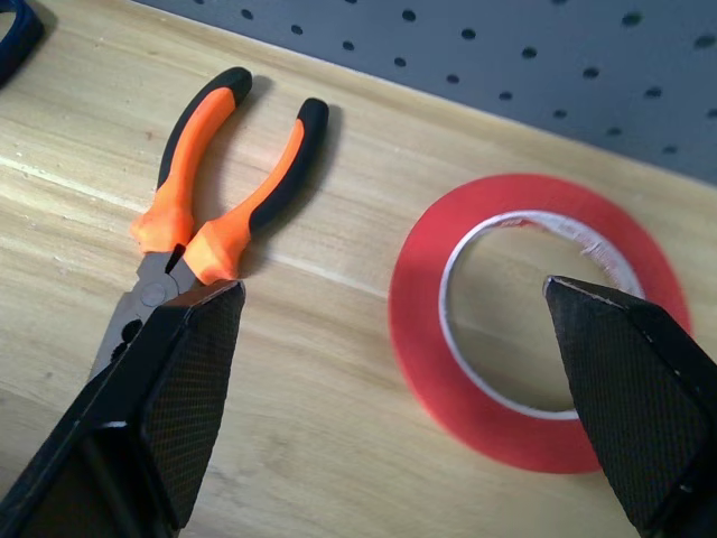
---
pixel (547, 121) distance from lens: 0.20 m
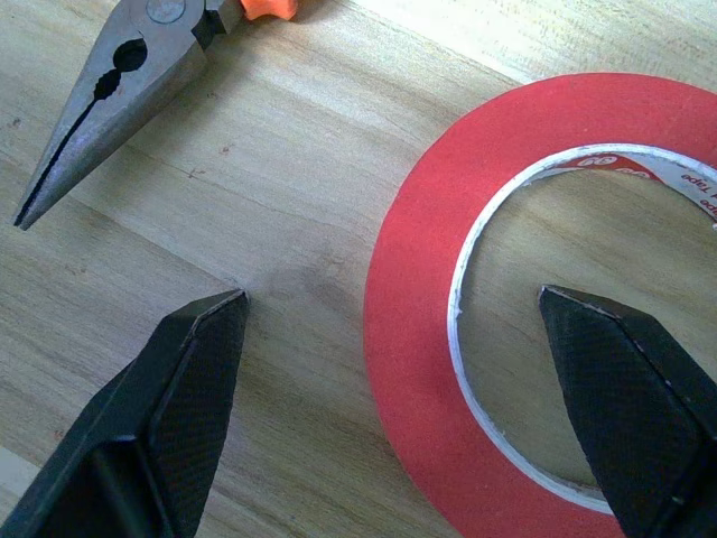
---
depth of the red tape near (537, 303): 0.10 m
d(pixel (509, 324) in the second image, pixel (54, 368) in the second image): 0.11 m
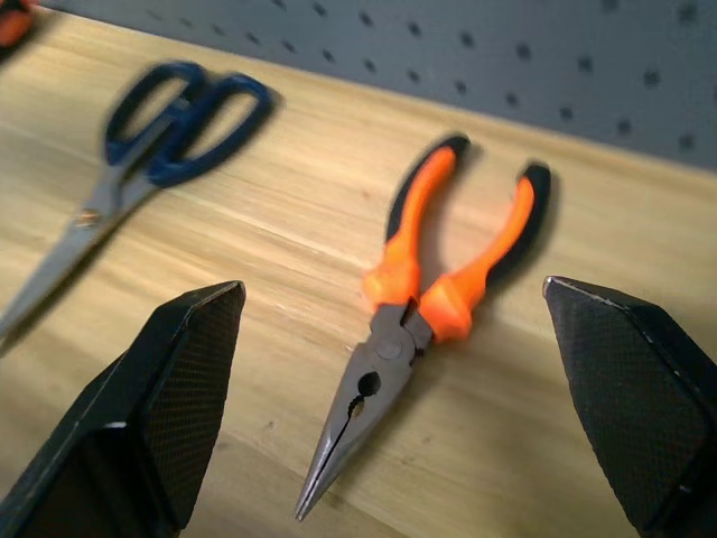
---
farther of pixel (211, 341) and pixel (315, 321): Pixel (315, 321)
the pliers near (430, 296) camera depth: 0.16 m
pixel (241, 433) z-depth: 0.15 m
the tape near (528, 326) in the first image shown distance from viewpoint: 0.17 m
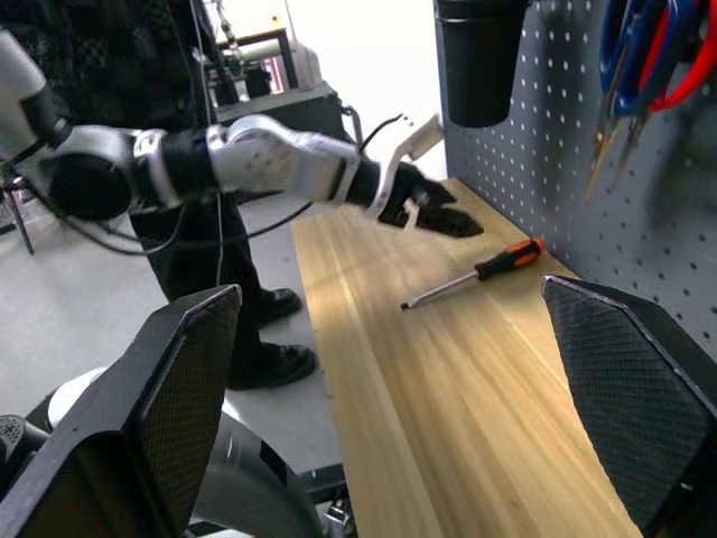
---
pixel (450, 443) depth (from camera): 0.33 m
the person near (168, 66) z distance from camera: 0.78 m
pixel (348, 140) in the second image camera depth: 0.11 m
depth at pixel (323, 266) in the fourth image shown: 0.60 m
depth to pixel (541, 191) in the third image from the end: 0.10 m
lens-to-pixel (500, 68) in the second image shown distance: 0.11 m
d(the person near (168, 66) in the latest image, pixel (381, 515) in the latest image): 0.79 m
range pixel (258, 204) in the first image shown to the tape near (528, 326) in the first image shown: 0.11 m
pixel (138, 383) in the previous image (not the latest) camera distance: 0.06 m
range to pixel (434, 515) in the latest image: 0.29 m
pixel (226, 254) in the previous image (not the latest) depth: 0.19 m
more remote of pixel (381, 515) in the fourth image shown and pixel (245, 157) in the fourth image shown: Pixel (245, 157) in the fourth image shown
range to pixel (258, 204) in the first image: 0.17 m
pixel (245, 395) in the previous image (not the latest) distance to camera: 0.16 m
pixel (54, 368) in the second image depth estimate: 0.10 m
